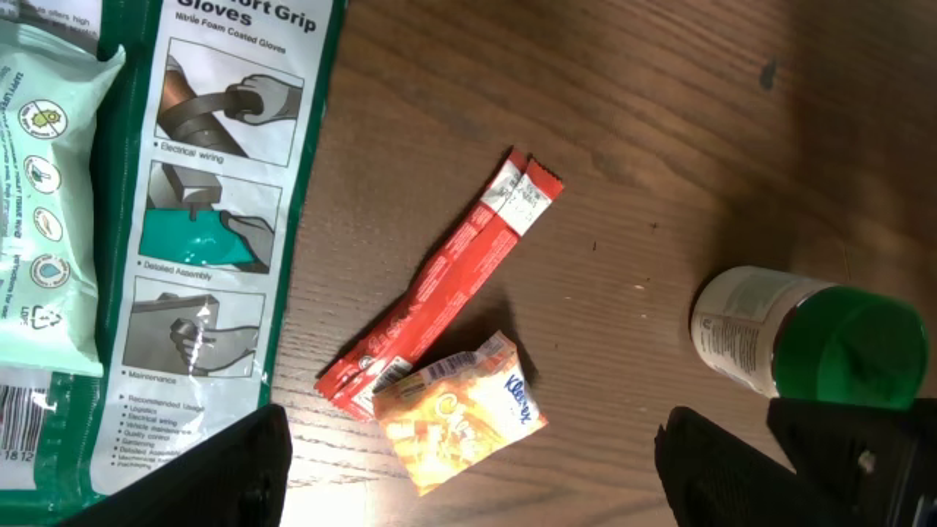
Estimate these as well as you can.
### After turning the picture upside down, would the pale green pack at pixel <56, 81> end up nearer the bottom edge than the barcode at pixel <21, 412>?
yes

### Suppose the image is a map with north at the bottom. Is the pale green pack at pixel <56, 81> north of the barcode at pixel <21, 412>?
no

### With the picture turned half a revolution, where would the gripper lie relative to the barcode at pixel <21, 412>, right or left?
left

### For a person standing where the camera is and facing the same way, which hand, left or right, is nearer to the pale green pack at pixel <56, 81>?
left

